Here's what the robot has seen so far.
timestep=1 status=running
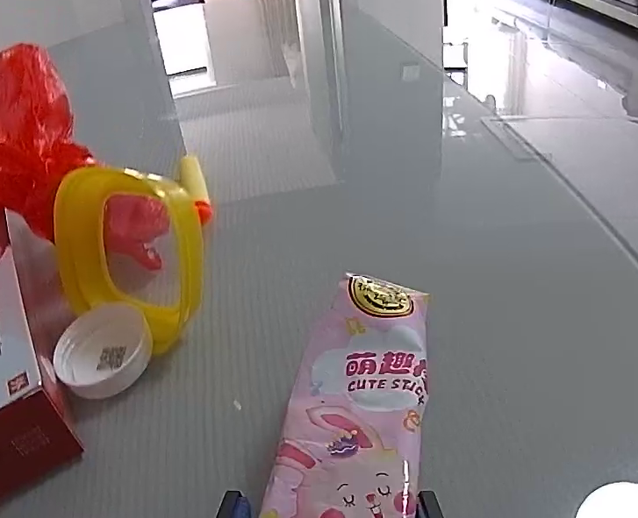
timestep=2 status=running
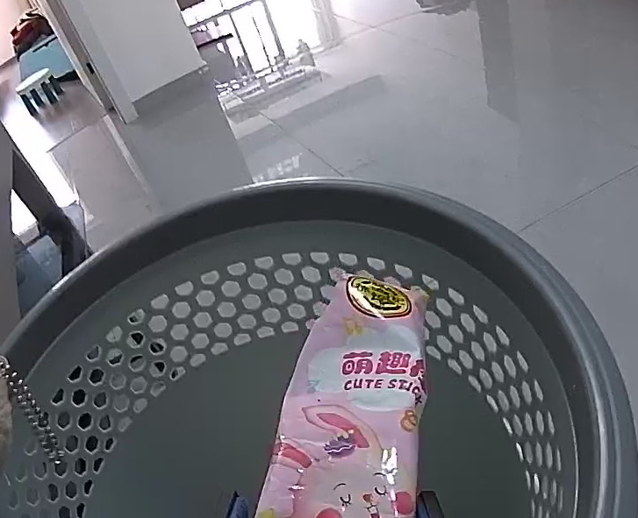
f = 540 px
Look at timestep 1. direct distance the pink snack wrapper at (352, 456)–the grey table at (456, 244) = 14.9 cm.
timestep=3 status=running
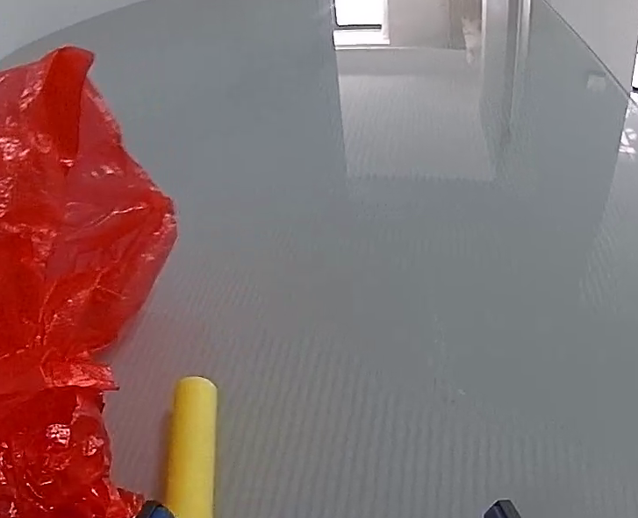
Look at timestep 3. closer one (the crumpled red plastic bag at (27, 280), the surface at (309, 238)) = The crumpled red plastic bag at (27, 280).
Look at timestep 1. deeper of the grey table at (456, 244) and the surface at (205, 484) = The grey table at (456, 244).
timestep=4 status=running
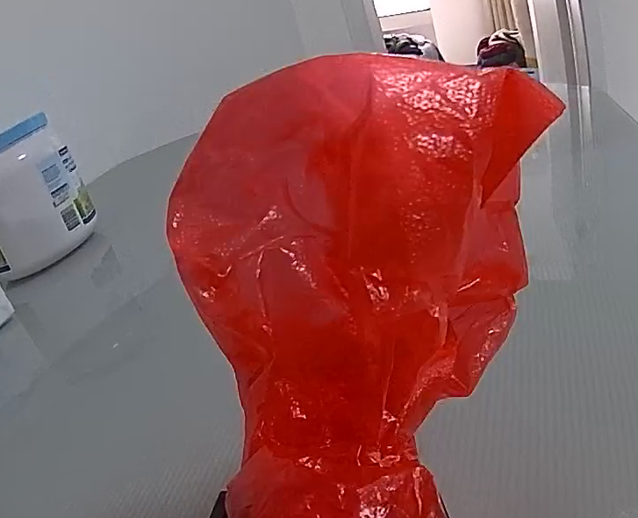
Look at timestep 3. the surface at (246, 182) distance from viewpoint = 26.4 cm.
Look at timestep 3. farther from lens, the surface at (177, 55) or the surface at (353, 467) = The surface at (177, 55).
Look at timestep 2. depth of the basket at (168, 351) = 28.4 cm.
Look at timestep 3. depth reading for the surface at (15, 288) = 12.8 cm.
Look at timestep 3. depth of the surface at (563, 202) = 22.7 cm.
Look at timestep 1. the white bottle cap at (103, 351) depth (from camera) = 19.9 cm.
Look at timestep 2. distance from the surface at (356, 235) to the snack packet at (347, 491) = 15.1 cm.
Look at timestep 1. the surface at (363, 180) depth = 29.8 cm.
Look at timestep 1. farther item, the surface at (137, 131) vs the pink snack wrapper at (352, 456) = The surface at (137, 131).
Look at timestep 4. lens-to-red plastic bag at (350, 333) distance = 9.4 cm.
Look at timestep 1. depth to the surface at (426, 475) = 15.0 cm.
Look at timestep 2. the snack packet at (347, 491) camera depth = 10.6 cm.
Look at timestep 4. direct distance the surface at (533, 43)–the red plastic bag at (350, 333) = 361.5 cm.
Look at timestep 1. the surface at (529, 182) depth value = 28.6 cm.
